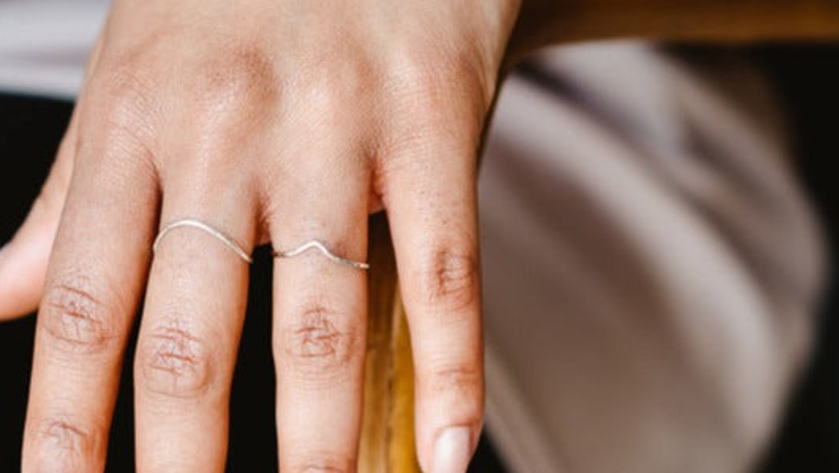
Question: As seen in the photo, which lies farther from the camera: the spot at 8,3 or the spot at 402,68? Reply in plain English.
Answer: Of the spot at 8,3 and the spot at 402,68, the camera is farther from the spot at 8,3.

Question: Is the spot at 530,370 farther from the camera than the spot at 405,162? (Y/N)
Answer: Y

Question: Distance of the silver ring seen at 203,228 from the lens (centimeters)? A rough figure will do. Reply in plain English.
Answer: Looking through the camera, the silver ring seen at 203,228 is about 40 cm away.

